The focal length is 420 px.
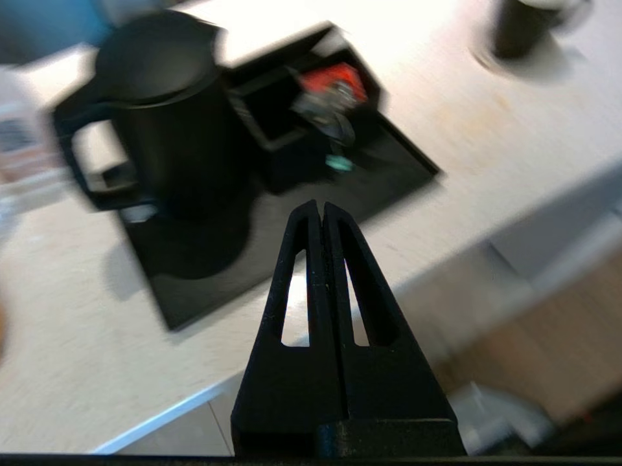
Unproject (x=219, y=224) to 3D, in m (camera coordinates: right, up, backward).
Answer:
(-0.108, 0.009, -0.496)

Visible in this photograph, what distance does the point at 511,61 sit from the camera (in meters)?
0.603

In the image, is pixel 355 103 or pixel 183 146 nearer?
pixel 183 146

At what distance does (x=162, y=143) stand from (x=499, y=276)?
122.7cm

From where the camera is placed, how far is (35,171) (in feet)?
1.722

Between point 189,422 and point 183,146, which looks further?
point 189,422

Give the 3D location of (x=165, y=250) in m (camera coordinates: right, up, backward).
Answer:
(-0.169, -0.020, -0.483)

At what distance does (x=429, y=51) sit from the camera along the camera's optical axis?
62.4 cm

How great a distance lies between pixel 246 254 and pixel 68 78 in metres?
0.428

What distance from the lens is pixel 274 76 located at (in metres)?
0.500

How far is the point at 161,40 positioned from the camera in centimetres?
37.5

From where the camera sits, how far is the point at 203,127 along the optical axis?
1.306ft

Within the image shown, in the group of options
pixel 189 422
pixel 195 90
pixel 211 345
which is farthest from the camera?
pixel 189 422

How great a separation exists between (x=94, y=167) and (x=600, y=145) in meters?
0.631

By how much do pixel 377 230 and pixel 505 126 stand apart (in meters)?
0.223

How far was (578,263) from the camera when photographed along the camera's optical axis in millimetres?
1340

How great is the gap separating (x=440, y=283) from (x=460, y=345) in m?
0.197

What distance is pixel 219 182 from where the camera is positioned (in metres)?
0.464

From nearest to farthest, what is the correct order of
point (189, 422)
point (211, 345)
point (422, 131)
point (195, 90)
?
point (195, 90)
point (211, 345)
point (422, 131)
point (189, 422)

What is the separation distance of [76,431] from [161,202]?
0.807 ft

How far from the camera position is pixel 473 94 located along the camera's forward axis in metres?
0.577

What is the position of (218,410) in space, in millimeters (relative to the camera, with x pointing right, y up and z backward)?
(-265, -511, -1188)

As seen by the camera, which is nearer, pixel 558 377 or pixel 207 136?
pixel 207 136
